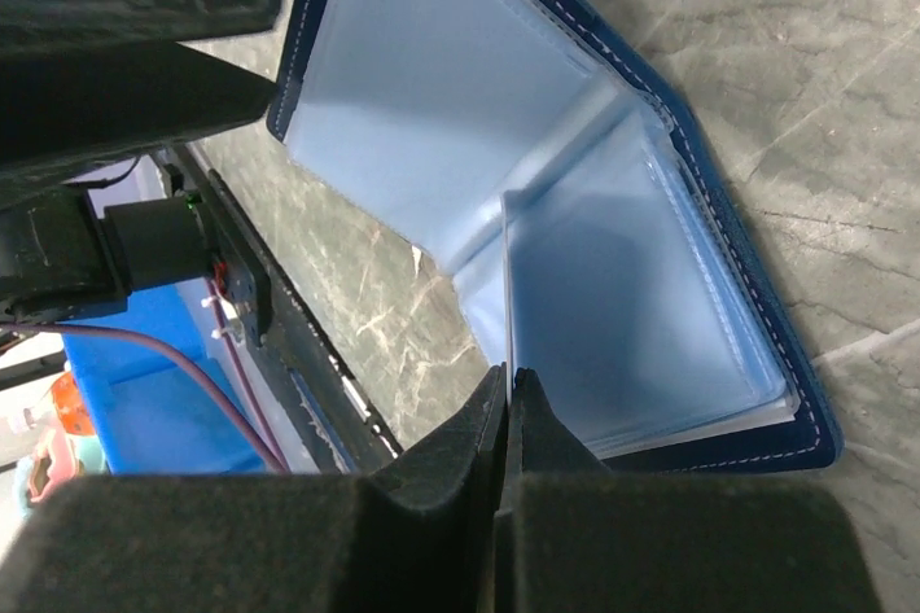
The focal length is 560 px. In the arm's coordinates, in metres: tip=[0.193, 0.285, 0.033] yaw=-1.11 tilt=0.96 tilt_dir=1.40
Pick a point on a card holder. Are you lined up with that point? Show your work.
Card holder: pixel (481, 115)
Spot straight below the gripper: (575, 353)
Offset right in the image ~ -0.014 m
Offset up in the image ~ 0.065 m
Image right, in the arm's axes = (cos(yaw), sin(yaw)) = (cos(-1.11), sin(-1.11)) = (0.445, -0.896)
Image up, in the arm's axes = (-sin(yaw), cos(yaw)) = (0.896, 0.445)
Move = offset right * image right + offset up * image up = -0.014 * (0.445, -0.896) + 0.065 * (0.896, 0.445) = (0.052, 0.041) m
Target = tip + move = (0.193, 0.285) + (0.052, 0.041) = (0.245, 0.326) m
Distance to move = sqrt(0.052**2 + 0.041**2) = 0.066 m
Lined up (within 0.02 m)? 0.066 >= 0.02, so no
